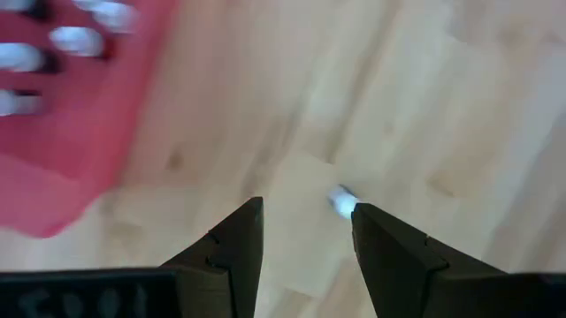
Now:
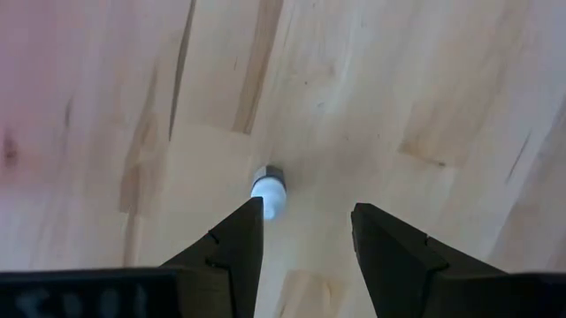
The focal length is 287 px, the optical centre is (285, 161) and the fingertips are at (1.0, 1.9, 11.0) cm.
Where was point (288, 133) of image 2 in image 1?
[357, 166]
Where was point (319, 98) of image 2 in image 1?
[380, 146]
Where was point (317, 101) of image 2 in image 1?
[378, 147]
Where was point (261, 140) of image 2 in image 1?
[339, 168]
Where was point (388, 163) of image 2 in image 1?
[418, 191]
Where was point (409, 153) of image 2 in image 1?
[431, 185]
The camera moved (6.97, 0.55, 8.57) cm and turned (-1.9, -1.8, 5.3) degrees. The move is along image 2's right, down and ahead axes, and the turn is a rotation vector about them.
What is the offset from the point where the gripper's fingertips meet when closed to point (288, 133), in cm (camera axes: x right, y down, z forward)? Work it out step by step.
In image 1: (357, 166)
Lens distortion: small
Without the rotation = (357, 166) rotated by (1.9, 1.8, -5.3) degrees = (366, 149)
Parallax in x = 366 − 288 = 78 px
Pixels from centre = 366 − 285 = 81 px
Depth = (focal length × move right − pixels from centre × move ahead) ÷ parallax = (287 × 6.97 − 81 × 8.57) ÷ 78 = (2000.39 − 694.17) ÷ 78 = 1306.22 ÷ 78 = 16.7 cm
Right of the camera = (x − centre x) × depth ÷ focal length = (288 − 285) × 16.7 ÷ 287 = 0.2 cm
Down from the camera = (y − centre y) × depth ÷ focal length = (133 − 161) × 16.7 ÷ 287 = -1.6 cm
Offset = (right, down, depth) − fingertips = (0.2, -1.6, 16.7) − (1.0, 1.9, 11.0) = (-0.8, -3.5, 5.7) cm
Between the fingers? no
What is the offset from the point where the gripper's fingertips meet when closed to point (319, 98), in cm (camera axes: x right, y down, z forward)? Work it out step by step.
In image 1: (380, 146)
Lens distortion: small
Without the rotation = (380, 146) rotated by (1.9, 1.8, -5.3) degrees = (388, 127)
Parallax in x = 388 − 319 = 69 px
Pixels from centre = 388 − 285 = 103 px
Depth = (focal length × move right − pixels from centre × move ahead) ÷ parallax = (287 × 6.97 − 103 × 8.57) ÷ 69 = (2000.39 − 882.71) ÷ 69 = 1117.68 ÷ 69 = 16.2 cm
Right of the camera = (x − centre x) × depth ÷ focal length = (319 − 285) × 16.2 ÷ 287 = 1.9 cm
Down from the camera = (y − centre y) × depth ÷ focal length = (98 − 161) × 16.2 ÷ 287 = -3.6 cm
Offset = (right, down, depth) − fingertips = (1.9, -3.6, 16.2) − (1.0, 1.9, 11.0) = (0.9, -5.5, 5.2) cm
Between the fingers? no
